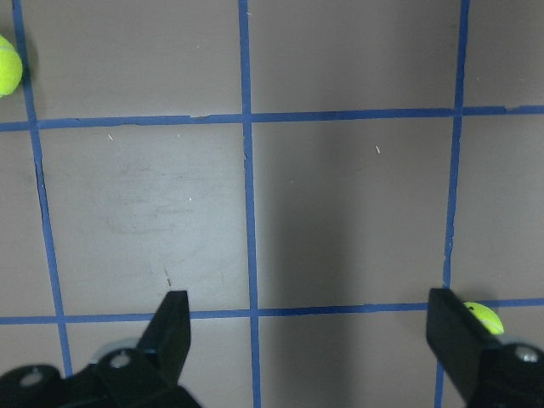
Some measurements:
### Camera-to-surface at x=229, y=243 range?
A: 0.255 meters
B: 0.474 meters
B

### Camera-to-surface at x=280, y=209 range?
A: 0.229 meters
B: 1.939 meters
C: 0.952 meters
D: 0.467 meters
D

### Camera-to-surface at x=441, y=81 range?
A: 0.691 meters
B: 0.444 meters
B

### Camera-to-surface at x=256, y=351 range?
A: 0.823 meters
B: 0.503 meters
B

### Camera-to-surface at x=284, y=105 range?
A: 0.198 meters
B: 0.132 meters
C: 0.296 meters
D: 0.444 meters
D

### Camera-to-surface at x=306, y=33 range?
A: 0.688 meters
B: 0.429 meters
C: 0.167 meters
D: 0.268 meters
B

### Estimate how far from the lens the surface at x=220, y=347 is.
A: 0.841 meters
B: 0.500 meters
B

